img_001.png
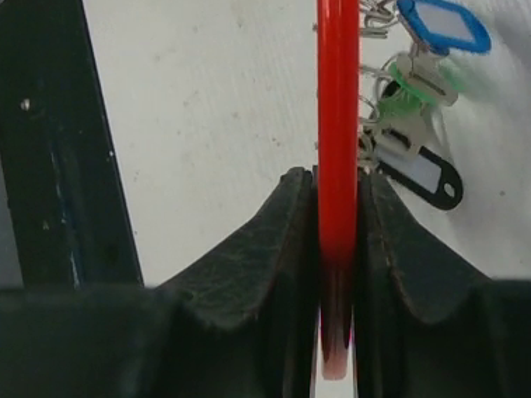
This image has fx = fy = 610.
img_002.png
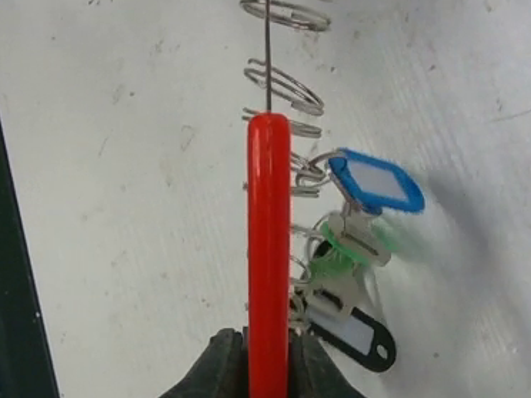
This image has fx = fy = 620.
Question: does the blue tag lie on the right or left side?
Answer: Right

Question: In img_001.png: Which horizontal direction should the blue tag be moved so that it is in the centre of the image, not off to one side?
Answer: Left

